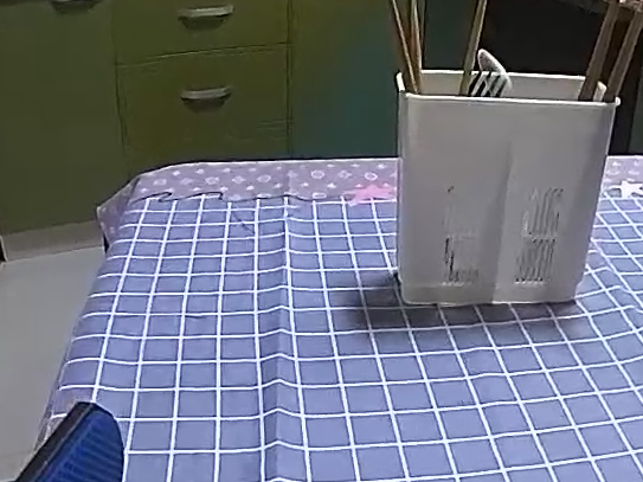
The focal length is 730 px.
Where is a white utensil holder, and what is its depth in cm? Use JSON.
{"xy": [501, 179], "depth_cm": 48.0}
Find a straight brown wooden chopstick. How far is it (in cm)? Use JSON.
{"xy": [587, 88], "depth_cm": 50.2}
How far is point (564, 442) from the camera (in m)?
0.402
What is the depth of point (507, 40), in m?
1.705
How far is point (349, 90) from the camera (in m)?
2.071
